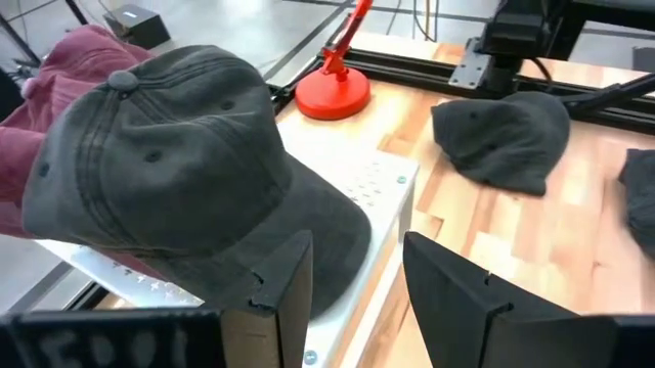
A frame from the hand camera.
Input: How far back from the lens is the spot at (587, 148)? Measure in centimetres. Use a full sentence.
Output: The spot at (587, 148) sits 50.1 centimetres from the camera.
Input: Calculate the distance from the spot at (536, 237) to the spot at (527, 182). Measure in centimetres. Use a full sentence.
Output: Going straight from the spot at (536, 237) to the spot at (527, 182) covers 8.5 centimetres.
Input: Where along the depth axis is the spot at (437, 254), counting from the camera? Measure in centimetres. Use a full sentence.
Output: From where the picture was taken, the spot at (437, 254) is about 8.6 centimetres away.
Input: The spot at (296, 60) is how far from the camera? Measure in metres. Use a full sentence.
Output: The range from the camera to the spot at (296, 60) is 2.404 metres.
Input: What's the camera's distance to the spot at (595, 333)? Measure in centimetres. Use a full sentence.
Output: The estimated depth of the spot at (595, 333) from the camera is 3.9 centimetres.
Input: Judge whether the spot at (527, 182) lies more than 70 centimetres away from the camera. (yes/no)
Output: no
